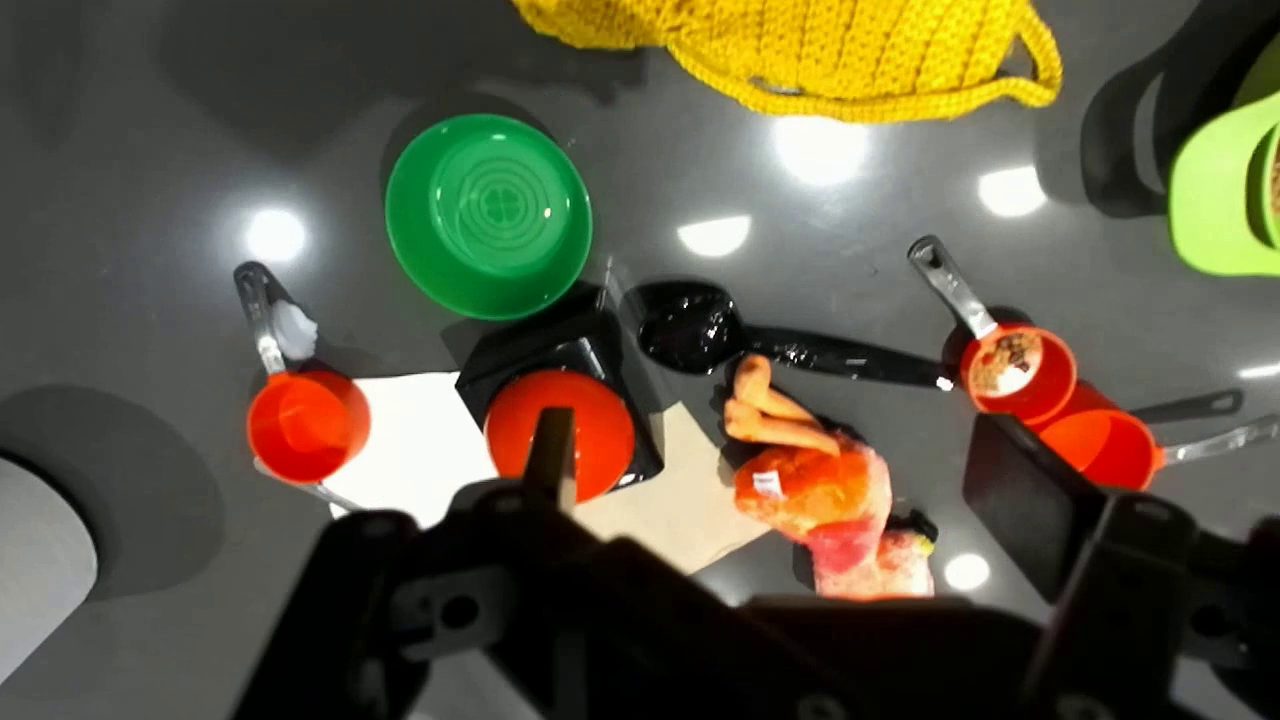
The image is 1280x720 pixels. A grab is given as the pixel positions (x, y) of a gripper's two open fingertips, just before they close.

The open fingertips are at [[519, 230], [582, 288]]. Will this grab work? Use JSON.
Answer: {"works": false, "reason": "blocked"}

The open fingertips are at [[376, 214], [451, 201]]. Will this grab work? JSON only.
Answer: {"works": true}

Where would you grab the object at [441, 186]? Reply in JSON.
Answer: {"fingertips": [[365, 198], [484, 205]]}

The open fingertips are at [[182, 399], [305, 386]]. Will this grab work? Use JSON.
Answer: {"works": false, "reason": "slips"}

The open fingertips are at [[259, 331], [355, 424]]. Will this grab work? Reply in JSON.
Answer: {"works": false, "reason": "too_narrow"}

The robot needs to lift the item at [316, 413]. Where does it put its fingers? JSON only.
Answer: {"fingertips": [[254, 390], [376, 387]]}

